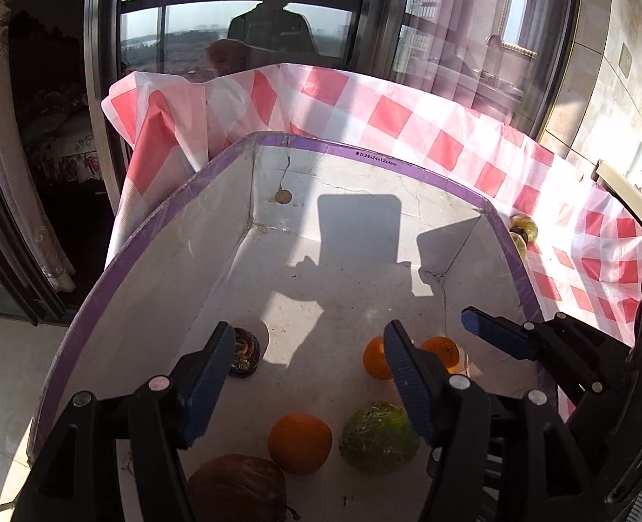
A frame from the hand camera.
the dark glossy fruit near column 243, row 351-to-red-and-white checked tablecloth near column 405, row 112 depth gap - 189 mm
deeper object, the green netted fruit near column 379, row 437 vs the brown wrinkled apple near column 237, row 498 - the green netted fruit
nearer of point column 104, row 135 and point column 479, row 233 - point column 479, row 233
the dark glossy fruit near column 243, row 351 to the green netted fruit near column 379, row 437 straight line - 119 mm
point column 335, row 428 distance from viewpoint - 196 mm
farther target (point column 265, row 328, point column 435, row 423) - point column 265, row 328
